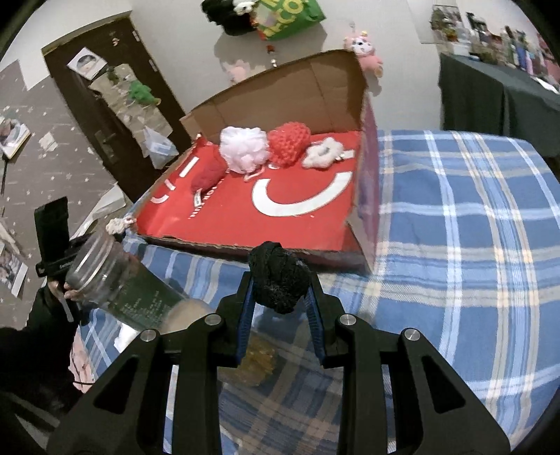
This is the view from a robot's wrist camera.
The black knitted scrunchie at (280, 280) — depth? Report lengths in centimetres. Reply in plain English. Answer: From the viewpoint of this photo, the black knitted scrunchie at (280, 280) is 10.2 cm away.
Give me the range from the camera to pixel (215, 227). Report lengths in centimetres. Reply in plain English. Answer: Looking through the camera, pixel (215, 227) is about 28.4 cm away.
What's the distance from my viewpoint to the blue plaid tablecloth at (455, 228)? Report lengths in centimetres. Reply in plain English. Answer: The blue plaid tablecloth at (455, 228) lies at roughly 14.2 cm from the camera.
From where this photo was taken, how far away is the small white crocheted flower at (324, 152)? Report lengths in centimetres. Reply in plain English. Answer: The distance from the camera to the small white crocheted flower at (324, 152) is 28.3 cm.
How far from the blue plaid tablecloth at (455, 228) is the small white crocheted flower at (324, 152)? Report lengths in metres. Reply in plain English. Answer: The vector from the small white crocheted flower at (324, 152) to the blue plaid tablecloth at (455, 228) has a length of 0.196 m.
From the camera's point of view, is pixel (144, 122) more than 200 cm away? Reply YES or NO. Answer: NO
